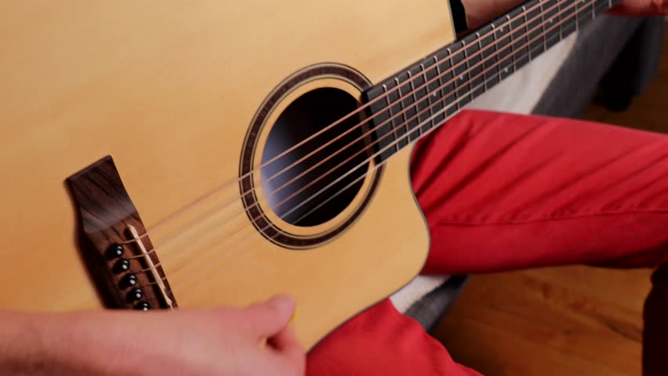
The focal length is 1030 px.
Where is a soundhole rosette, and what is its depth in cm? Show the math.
Position in the image: (311, 166)
Edge pixels: (289, 247), (328, 64)
Apparent span = √((328 − 289)² + (247 − 64)²) = 187 px
Real span ≈ 14.0 cm
Depth = focal length × real span ÷ apparent span = 1030 × 14.0 ÷ 187 = 77.1 cm
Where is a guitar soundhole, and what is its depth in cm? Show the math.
Position in the image: (315, 158)
Edge pixels: (296, 224), (332, 88)
Apparent span = √((332 − 296)² + (224 − 88)²) = 141 px
Real span ≈ 10.6 cm
Depth = focal length × real span ÷ apparent span = 1030 × 10.6 ÷ 141 = 77.4 cm
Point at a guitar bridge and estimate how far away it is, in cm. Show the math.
Position in the image: (117, 242)
Edge pixels: (85, 168), (147, 309)
Apparent span = √((147 − 85)² + (309 − 168)²) = 154 px
Real span ≈ 9.8 cm
Depth = focal length × real span ÷ apparent span = 1030 × 9.8 ÷ 154 = 65.5 cm
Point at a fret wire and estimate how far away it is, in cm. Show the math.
Position in the image: (427, 95)
Edge pixels: (422, 63), (431, 127)
Apparent span = √((431 − 422)² + (127 − 63)²) = 65 px
Real span ≈ 5.0 cm
Depth = focal length × real span ÷ apparent span = 1030 × 5.0 ÷ 65 = 79.2 cm
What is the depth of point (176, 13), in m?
0.661
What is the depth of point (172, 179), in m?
0.676
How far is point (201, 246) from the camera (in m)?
0.698
